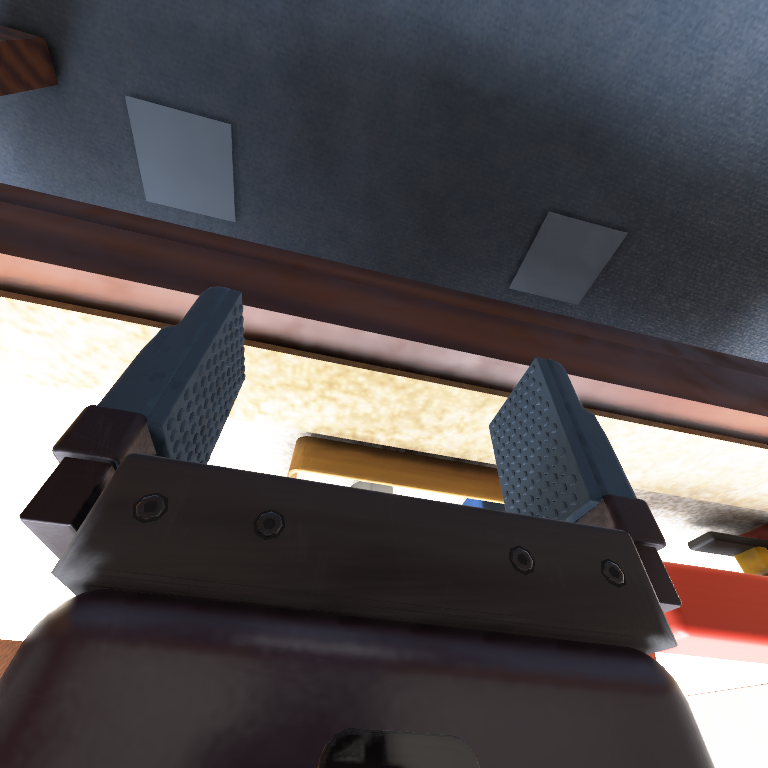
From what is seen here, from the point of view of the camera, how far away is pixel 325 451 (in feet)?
0.891

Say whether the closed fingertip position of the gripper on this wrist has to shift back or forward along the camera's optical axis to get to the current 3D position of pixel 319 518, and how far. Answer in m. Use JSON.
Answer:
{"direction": "back", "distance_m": 0.069}

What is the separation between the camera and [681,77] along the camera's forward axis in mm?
681

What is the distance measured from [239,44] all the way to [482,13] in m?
0.428

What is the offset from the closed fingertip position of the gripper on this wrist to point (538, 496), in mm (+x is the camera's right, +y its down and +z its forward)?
(44, 38, -24)

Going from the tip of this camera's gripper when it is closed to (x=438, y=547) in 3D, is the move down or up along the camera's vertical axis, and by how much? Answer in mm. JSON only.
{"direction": "down", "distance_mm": 33}

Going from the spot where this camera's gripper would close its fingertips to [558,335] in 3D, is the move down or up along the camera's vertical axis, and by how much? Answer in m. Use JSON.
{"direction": "up", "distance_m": 0.028}

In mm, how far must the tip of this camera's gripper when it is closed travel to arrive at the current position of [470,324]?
133

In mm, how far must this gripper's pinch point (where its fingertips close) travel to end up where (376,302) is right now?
118

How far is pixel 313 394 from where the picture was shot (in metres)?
0.240

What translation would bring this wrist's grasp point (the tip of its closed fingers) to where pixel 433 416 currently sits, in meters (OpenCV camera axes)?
(0.033, 0.027, 0.119)

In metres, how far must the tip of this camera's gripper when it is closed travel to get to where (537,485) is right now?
0.061

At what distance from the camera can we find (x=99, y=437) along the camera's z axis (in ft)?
0.223

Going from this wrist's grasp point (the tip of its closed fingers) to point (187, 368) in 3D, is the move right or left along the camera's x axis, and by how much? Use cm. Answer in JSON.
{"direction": "left", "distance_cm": 4.5}

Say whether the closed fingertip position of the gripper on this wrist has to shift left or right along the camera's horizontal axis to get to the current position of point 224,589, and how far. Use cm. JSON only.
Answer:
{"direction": "left", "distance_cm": 2.2}

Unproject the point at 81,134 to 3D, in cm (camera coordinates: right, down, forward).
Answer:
(-63.0, -52.0, 78.2)

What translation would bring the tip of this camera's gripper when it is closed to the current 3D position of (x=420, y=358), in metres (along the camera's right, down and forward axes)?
(0.022, -0.010, 0.097)

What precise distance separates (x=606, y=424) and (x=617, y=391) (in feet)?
0.077

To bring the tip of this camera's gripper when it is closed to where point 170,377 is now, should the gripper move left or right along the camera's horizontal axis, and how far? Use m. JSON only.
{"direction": "left", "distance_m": 0.047}

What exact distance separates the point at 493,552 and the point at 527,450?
0.198ft
